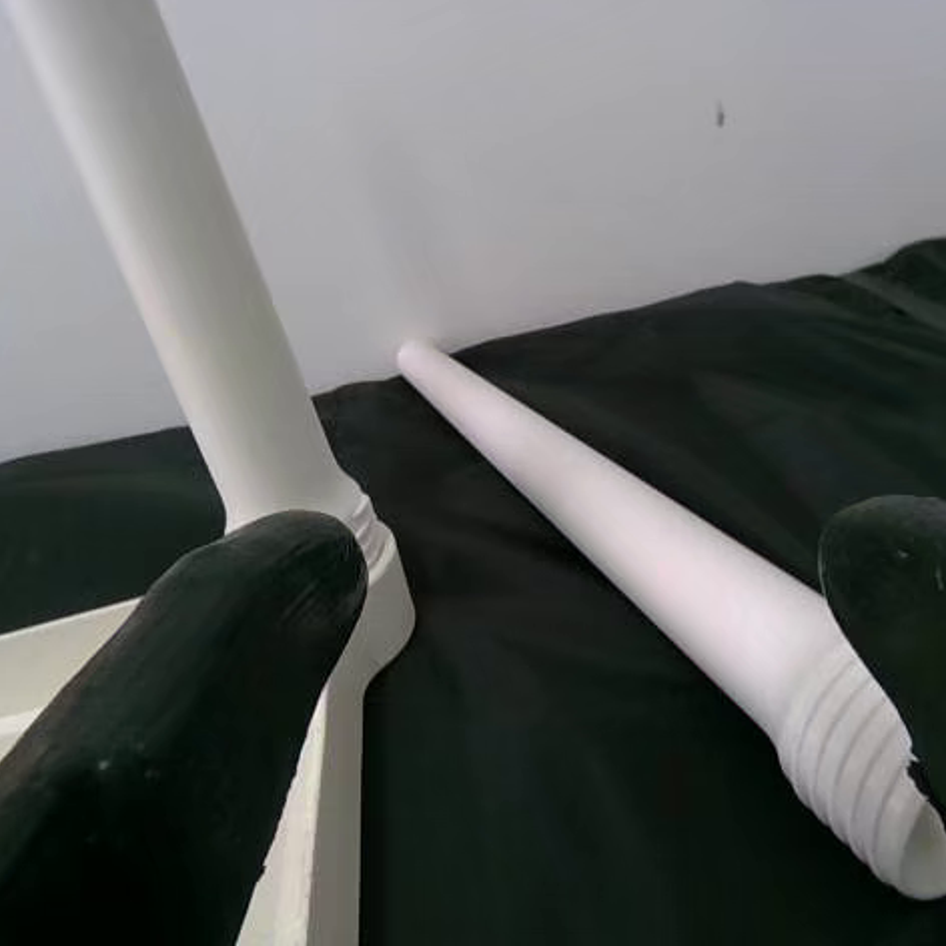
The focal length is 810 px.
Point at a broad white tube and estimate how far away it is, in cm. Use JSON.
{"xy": [95, 39], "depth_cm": 20.0}
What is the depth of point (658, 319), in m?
0.478
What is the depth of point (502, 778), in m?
0.210
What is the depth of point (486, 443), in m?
0.364
